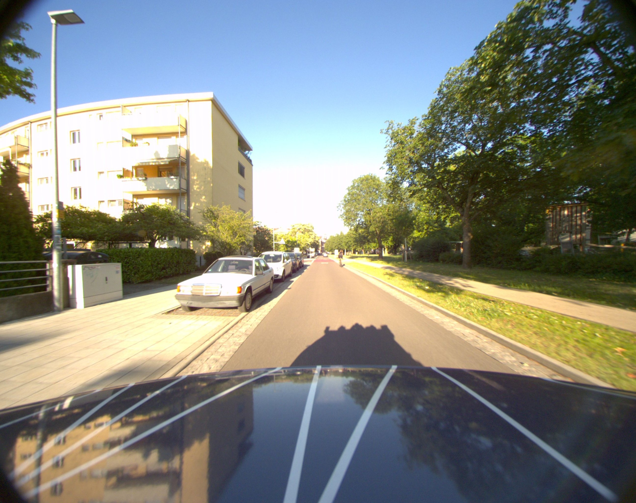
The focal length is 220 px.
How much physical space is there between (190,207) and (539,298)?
23.3m

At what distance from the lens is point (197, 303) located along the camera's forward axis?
16.5ft

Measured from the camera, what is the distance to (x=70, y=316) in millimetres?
5397

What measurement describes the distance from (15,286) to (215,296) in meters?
4.49

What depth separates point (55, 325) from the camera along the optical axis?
15.8ft

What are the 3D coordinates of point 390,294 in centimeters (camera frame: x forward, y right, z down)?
(854, 273, 155)

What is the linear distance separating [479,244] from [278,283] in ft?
41.6

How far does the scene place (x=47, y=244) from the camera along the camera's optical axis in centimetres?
515

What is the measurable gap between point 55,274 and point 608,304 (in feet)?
44.0

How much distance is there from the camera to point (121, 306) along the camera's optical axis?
21.0ft

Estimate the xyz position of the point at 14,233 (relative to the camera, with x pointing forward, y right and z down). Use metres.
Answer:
(5.16, -7.04, -0.48)

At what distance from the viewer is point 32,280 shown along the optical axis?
5350 mm

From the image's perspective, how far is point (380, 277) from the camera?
13.1 meters

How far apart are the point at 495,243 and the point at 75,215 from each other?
74.8ft

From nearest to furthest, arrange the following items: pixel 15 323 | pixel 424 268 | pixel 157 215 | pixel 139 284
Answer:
pixel 15 323 < pixel 139 284 < pixel 157 215 < pixel 424 268

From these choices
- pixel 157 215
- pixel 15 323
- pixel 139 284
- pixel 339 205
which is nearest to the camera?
pixel 15 323

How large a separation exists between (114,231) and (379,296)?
37.7 ft

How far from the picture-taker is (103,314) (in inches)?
221

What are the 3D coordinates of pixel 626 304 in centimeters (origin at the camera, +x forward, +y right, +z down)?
(540, 743, 122)

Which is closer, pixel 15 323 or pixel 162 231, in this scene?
pixel 15 323

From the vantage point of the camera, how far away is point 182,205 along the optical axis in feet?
66.8
